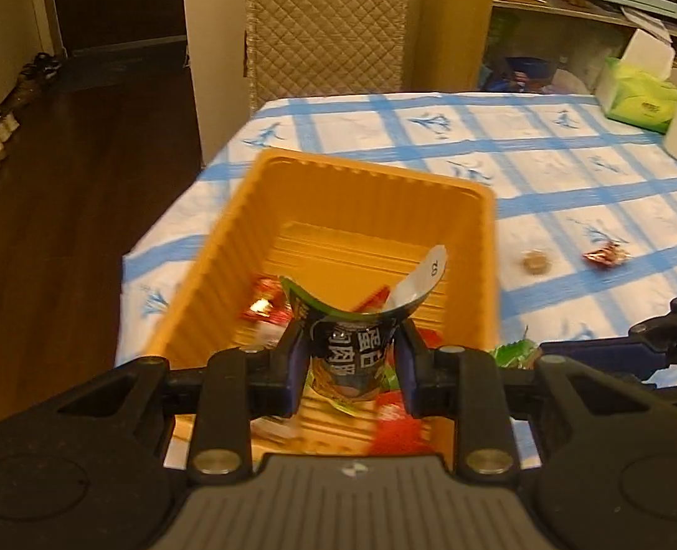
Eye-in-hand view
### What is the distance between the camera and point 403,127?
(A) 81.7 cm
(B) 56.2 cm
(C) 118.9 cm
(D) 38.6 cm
B

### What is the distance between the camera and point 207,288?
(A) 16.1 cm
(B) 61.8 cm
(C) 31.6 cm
C

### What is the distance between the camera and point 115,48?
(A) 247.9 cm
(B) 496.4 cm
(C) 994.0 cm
A

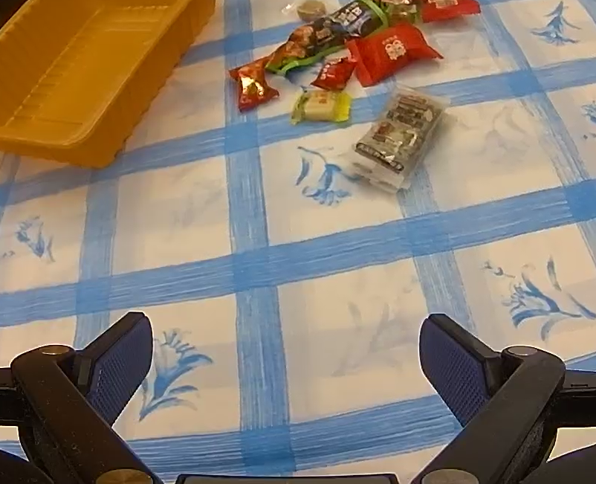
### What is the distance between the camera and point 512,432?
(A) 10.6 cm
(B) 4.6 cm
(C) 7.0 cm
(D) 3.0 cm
C

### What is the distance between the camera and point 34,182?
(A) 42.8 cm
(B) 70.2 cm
A

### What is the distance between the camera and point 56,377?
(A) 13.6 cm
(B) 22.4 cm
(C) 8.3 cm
C

